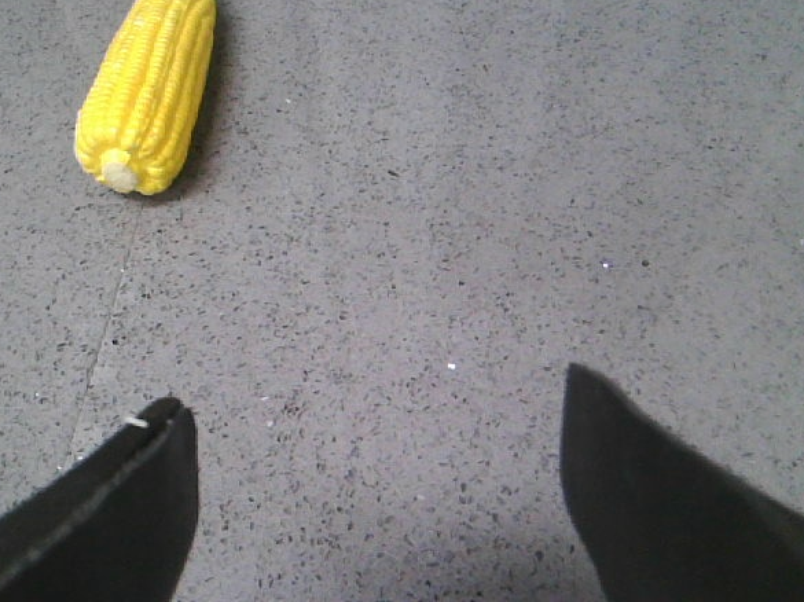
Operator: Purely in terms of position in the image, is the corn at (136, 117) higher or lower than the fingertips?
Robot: Higher.
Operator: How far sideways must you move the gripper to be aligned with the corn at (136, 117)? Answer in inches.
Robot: 4.3 in left.
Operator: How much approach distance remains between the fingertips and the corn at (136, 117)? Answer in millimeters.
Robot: 208 mm.
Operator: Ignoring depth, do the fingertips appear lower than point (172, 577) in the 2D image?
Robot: No.
